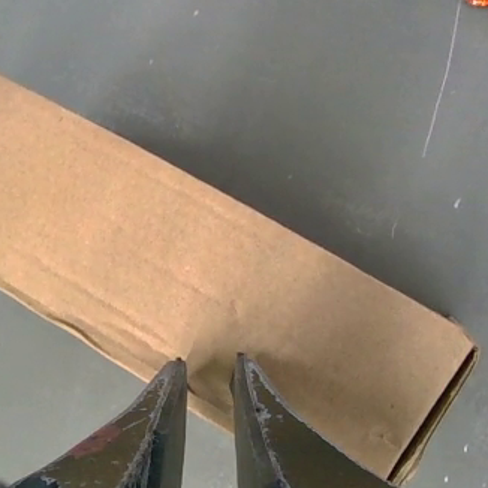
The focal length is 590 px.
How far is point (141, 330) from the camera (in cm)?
15.2
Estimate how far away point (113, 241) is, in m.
0.156
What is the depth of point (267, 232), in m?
0.150
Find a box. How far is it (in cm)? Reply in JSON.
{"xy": [133, 256], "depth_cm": 15.5}
